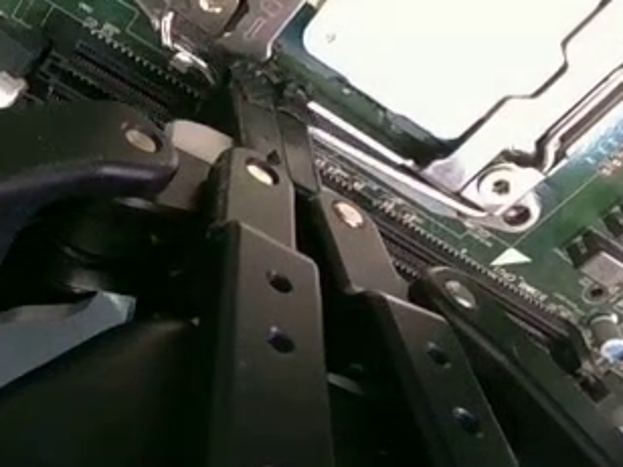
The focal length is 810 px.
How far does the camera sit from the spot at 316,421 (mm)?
76 mm
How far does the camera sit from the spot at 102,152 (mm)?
101 mm
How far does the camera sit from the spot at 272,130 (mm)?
139 mm
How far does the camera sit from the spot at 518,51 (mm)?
147 mm
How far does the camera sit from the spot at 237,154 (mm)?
120 mm
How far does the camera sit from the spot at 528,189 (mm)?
170 mm
